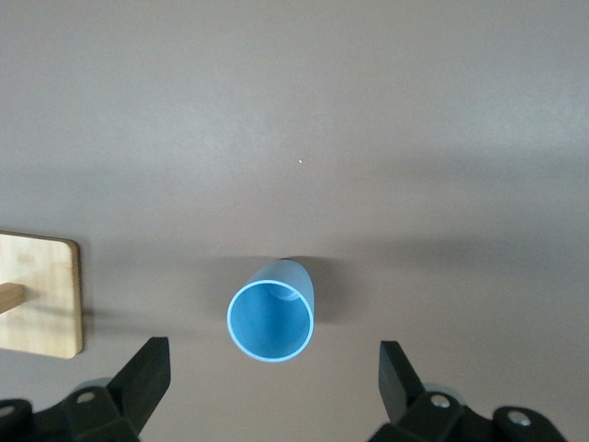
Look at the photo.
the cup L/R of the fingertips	Left.
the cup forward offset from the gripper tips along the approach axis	22.8 cm.
